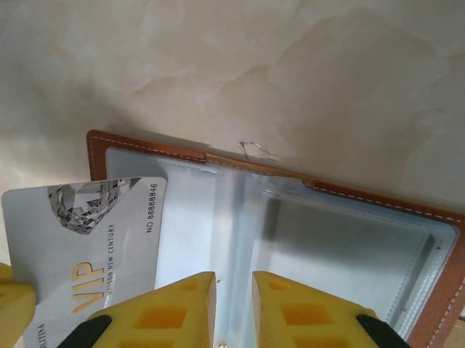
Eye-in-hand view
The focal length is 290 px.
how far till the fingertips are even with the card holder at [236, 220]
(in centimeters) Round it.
3
